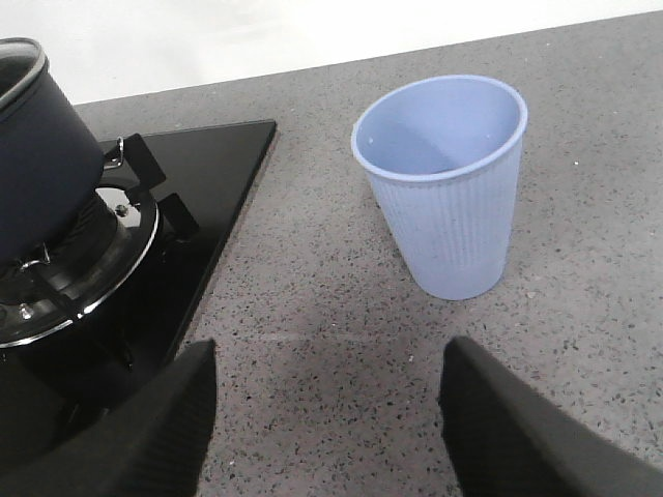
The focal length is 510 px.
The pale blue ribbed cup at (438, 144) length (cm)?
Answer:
Approximately 12 centimeters.
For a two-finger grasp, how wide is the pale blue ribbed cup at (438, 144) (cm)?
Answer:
7 centimeters, roughly.
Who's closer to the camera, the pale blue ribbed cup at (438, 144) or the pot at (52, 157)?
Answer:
The pale blue ribbed cup, I think.
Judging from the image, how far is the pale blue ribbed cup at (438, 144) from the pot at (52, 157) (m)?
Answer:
Best guess: 0.25 meters.
